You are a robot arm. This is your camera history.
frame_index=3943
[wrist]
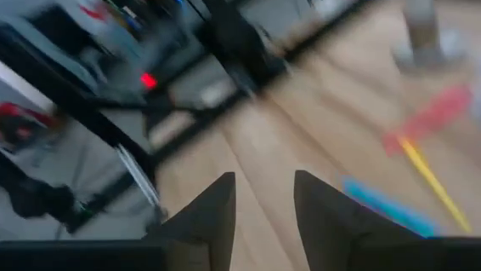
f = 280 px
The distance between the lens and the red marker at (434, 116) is 39 cm.
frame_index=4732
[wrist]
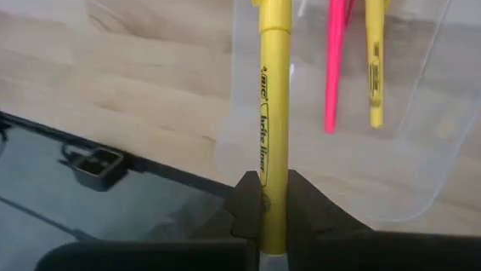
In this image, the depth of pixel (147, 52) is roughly 28 cm.
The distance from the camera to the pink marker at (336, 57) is 20 cm.
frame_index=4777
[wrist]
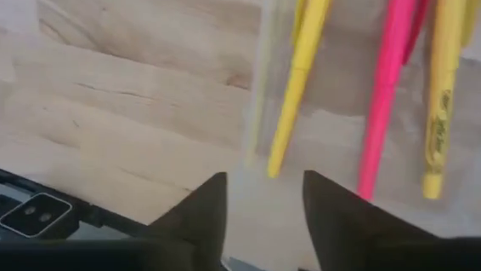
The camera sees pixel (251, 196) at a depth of 21 cm.
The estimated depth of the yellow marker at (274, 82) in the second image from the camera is 9 cm.
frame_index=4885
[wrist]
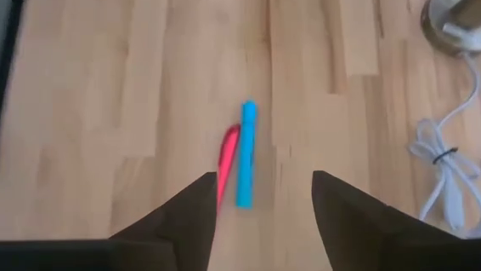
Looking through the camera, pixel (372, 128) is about 33 cm away.
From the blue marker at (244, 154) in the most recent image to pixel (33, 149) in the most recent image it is 26 cm.
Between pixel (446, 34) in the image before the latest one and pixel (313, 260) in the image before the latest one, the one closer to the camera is pixel (446, 34) in the image before the latest one.
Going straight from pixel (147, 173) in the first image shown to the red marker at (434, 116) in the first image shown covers 60 cm.
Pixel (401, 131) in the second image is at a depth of 22 cm.
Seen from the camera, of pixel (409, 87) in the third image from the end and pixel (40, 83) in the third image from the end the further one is pixel (40, 83) in the third image from the end.
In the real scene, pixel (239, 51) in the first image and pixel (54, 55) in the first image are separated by 428 cm, point to point.
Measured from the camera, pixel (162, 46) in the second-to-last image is 19 cm away.
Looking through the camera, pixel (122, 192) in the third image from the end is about 40 cm away.
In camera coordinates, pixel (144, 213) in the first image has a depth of 60 cm.
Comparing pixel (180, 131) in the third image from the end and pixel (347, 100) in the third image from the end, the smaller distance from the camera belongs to pixel (347, 100) in the third image from the end.
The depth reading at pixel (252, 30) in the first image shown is 60 cm.
